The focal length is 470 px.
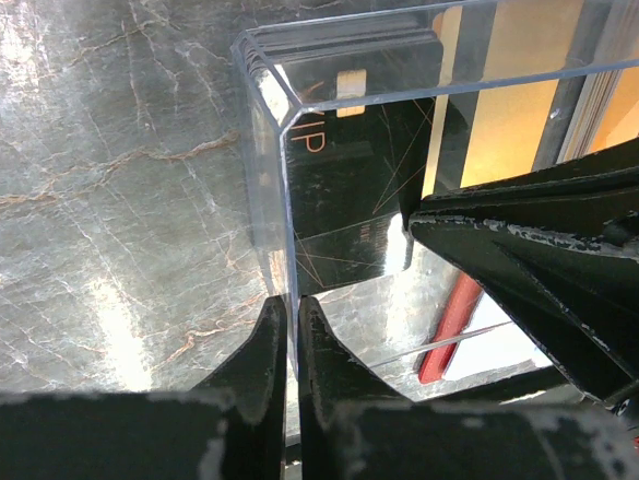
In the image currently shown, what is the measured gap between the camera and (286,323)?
0.12m

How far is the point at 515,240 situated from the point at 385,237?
0.05 meters

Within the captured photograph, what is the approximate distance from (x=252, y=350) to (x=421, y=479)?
7.2cm

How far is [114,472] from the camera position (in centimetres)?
2.9

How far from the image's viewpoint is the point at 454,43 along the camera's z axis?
0.477 feet

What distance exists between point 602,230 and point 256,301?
14.3cm

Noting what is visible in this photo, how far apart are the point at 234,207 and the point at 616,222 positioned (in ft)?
0.40

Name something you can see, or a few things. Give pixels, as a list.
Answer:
- clear tray (263, 149)

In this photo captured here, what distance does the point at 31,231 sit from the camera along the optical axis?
0.511 feet

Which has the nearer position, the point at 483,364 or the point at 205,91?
the point at 205,91

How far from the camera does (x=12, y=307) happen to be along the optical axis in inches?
6.74

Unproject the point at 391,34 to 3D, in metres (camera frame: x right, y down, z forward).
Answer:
(0.021, -0.060, 0.139)

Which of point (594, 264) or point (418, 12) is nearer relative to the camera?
point (594, 264)

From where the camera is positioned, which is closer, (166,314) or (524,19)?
(524,19)

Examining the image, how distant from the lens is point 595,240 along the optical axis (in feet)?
0.34

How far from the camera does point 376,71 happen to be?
128 millimetres

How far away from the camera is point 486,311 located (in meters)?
0.27

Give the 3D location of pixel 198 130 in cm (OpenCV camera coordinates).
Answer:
(-4.0, -3.6, 15.4)
